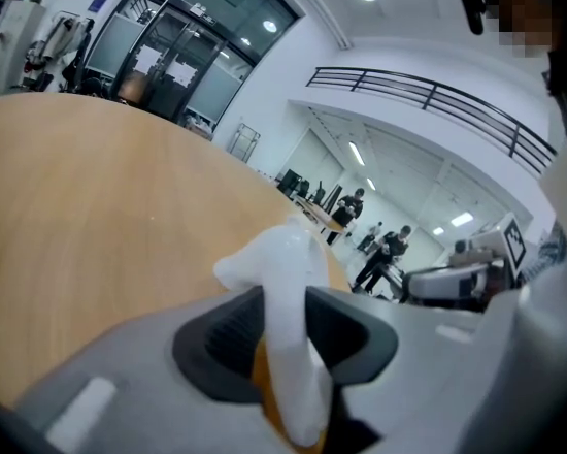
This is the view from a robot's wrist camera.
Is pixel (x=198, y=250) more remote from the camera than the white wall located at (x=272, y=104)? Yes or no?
No.
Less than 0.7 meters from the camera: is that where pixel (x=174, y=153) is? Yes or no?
Yes.
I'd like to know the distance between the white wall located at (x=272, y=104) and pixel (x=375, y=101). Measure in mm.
2127
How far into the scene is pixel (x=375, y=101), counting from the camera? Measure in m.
1.812
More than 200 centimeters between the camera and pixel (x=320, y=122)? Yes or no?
Yes.
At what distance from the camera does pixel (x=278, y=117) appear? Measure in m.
3.091
